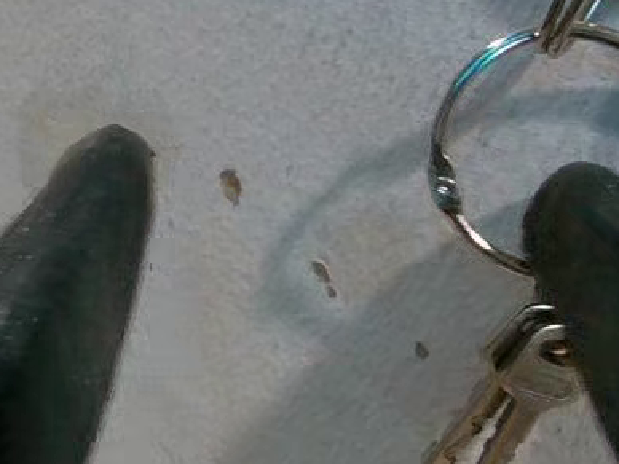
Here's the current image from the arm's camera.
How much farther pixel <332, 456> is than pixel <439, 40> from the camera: 29mm.
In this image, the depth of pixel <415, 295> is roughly 133mm.
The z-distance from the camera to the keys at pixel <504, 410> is 122mm.
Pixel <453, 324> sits 127mm from the camera.
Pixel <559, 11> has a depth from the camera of 108mm.
